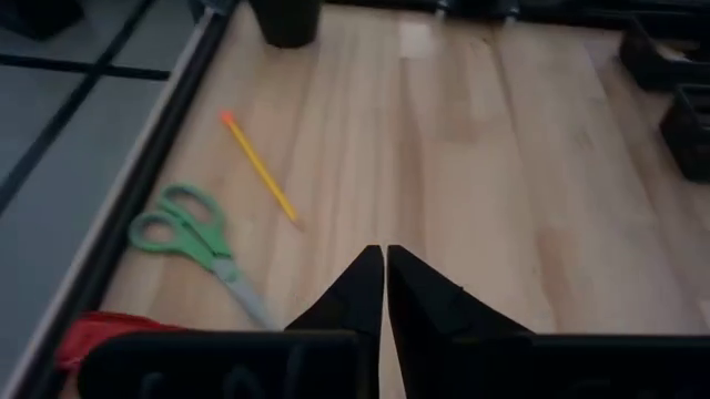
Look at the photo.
To reach the yellow pencil seen at [227, 118], the hand has to go left.
Aligning the TCP with the scissors seen at [198, 242] requires a shift to the left.
Measured along the approach axis, the fingertips are short of the yellow pencil seen at [227, 118] by 322 mm.
